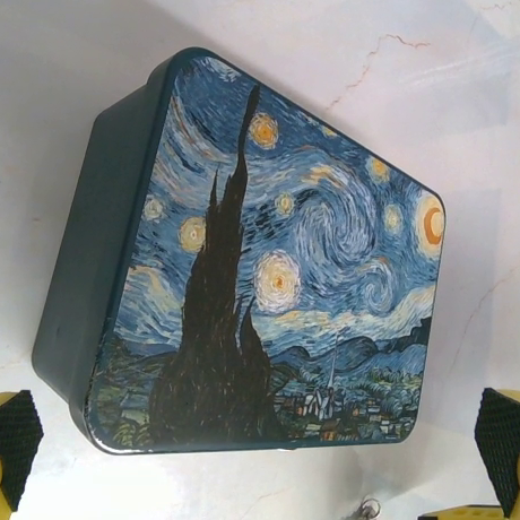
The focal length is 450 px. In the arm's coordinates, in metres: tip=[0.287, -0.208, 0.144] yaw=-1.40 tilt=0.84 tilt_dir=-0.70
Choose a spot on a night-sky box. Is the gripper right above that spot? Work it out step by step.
Night-sky box: at (258, 261)
Spot straight below the gripper: (146, 368)
Offset right in the image: about 0.042 m
Offset up in the image: about 0.031 m
Image right, in the arm's axes = (cos(yaw), sin(yaw)) = (cos(-1.40), sin(-1.40)) = (0.170, -0.985)
Image up, in the arm's axes = (-sin(yaw), cos(yaw)) = (0.985, 0.170)
Move = offset right * image right + offset up * image up = 0.042 * (0.170, -0.985) + 0.031 * (0.985, 0.170) = (0.038, -0.036) m
Goal = tip + move = (0.287, -0.208) + (0.038, -0.036) = (0.325, -0.244) m
Length of the move = sqrt(0.038^2 + (-0.036)^2) = 0.052 m
Lined up (within 0.02 m)? 0.052 >= 0.02, so no
